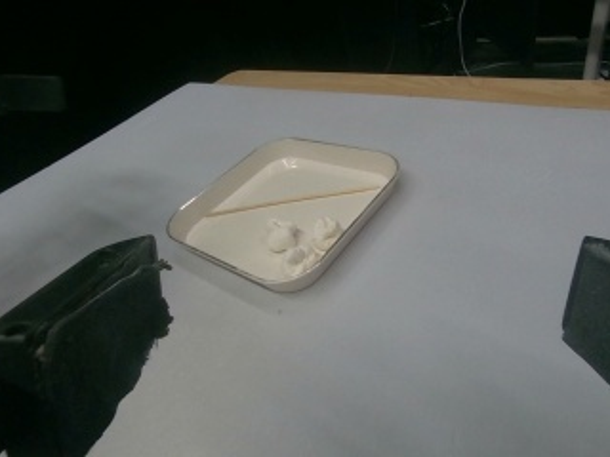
- depth of the point at (x=8, y=158) (mm): 768
- the point at (x=405, y=31) camera depth (mm): 1510
- farther of the point at (x=544, y=372) and the point at (x=542, y=98): point at (x=542, y=98)
- further back: the point at (x=258, y=433) or the point at (x=488, y=138): point at (x=488, y=138)
- depth at the point at (x=84, y=358) (mm): 64
